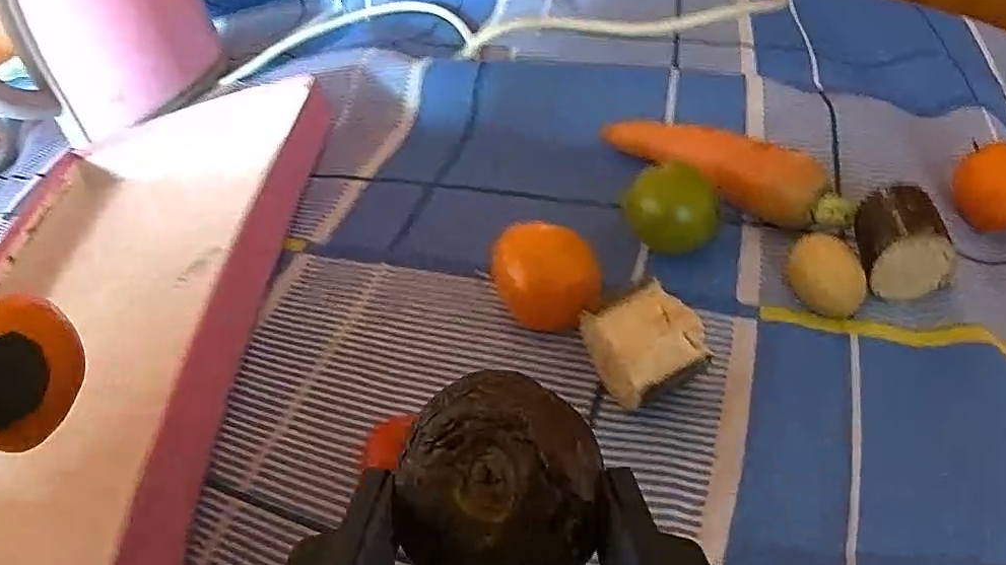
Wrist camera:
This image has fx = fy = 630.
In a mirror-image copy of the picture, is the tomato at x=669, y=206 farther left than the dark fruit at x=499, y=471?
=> Yes
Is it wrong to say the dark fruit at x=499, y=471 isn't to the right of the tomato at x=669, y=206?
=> No
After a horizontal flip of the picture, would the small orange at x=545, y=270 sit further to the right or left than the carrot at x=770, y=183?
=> Right
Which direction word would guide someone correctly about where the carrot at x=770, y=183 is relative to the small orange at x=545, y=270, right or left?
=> Right
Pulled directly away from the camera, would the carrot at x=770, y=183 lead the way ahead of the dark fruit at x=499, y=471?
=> Yes
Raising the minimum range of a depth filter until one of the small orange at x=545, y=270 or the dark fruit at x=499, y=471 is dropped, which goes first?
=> The dark fruit
